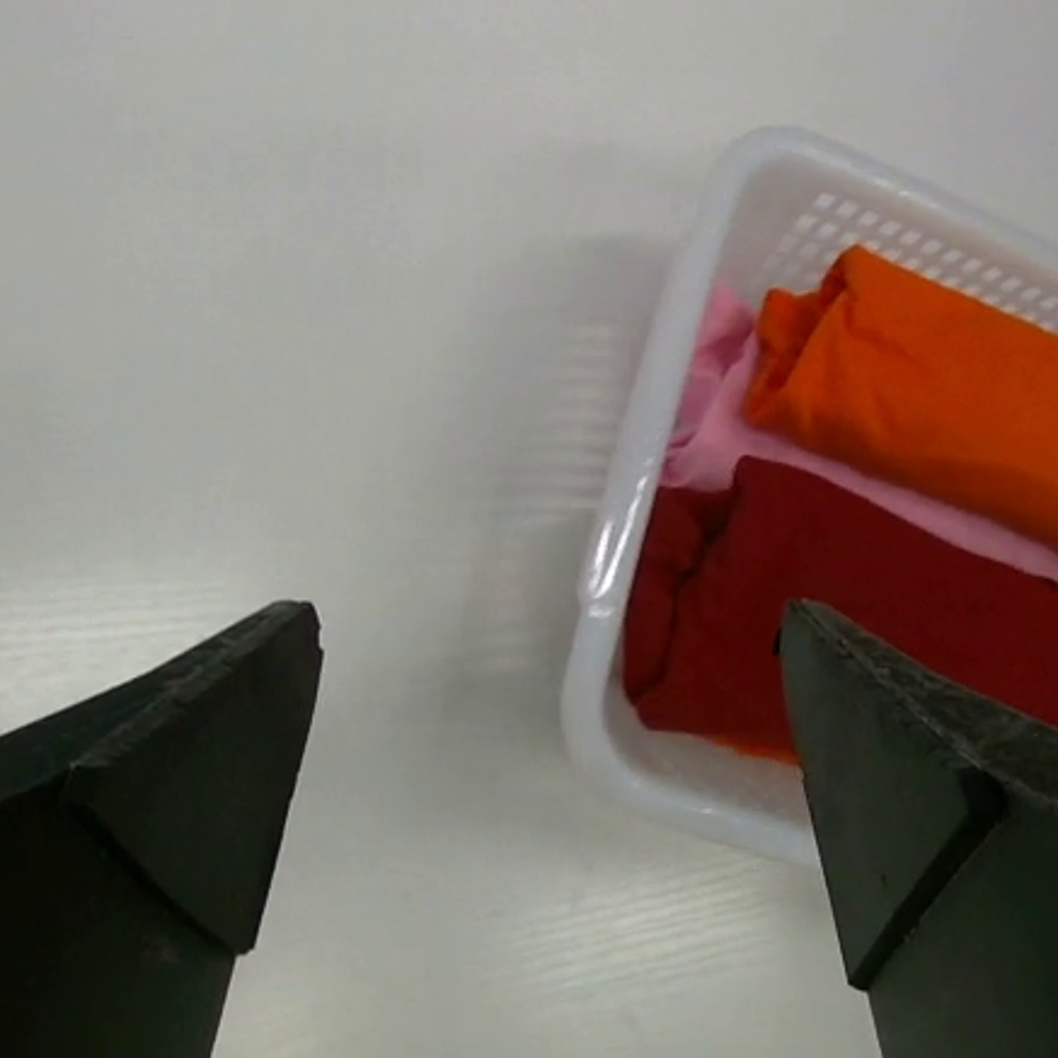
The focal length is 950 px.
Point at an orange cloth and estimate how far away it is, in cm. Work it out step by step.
Position in the image: (899, 378)
Edge pixels: (981, 511), (1057, 338)
Apparent size = sqrt((1057 - 981)^2 + (511 - 338)^2) = 189 px
True size ≈ 8.0 cm
Distance from the camera = focal length * true size / apparent size = 950 * 8.0 / 189 = 40.2 cm
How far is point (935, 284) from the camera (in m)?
0.387
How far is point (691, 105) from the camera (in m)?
0.480
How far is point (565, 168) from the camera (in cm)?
45.3
